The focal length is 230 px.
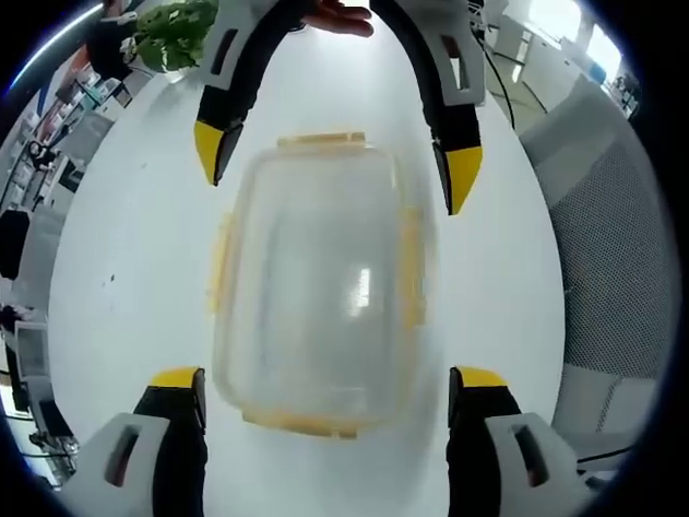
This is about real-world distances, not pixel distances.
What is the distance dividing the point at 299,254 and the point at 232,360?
0.115 m

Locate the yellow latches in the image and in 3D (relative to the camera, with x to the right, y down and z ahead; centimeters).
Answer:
[320, 140], at (-2.6, -13.3, 23.6)

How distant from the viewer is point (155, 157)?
27.9 centimetres

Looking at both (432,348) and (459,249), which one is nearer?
(432,348)

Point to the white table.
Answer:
[126,249]

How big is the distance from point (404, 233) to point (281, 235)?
11.0cm

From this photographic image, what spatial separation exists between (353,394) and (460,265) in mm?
140

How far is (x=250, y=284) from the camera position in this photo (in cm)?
19.5

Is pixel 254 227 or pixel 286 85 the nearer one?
pixel 254 227

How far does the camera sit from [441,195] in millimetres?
204

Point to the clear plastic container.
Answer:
[317, 288]

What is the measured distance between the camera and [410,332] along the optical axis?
0.172 metres

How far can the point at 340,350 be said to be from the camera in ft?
0.566

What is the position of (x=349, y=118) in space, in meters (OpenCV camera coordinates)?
(0.008, -0.170, 0.245)

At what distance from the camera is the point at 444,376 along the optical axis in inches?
6.21

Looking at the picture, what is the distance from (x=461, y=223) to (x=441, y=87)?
0.471ft

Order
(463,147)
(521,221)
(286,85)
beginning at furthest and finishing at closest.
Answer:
(286,85)
(521,221)
(463,147)

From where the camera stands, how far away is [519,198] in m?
0.198

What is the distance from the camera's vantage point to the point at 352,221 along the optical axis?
203mm

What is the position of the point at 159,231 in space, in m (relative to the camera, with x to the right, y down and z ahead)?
(-0.236, -0.036, 0.226)
